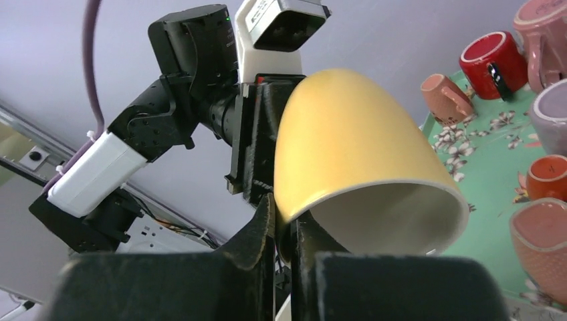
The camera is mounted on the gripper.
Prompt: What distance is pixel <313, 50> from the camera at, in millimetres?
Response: 602 millimetres

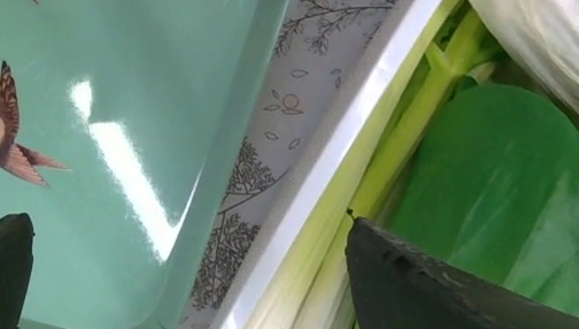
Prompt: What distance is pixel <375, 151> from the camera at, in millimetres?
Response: 276 millimetres

